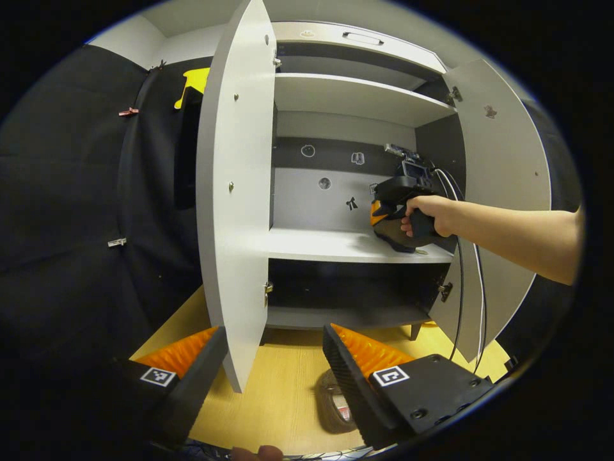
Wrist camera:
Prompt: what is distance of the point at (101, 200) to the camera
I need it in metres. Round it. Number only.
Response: 0.52

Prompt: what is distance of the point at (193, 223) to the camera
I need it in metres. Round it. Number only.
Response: 0.83

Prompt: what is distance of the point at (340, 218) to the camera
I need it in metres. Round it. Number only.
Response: 0.69

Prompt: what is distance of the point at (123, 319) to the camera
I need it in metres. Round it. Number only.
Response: 0.59

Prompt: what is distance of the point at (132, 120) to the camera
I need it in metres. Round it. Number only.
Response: 0.57

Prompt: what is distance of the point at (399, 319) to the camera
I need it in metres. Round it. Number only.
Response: 0.47

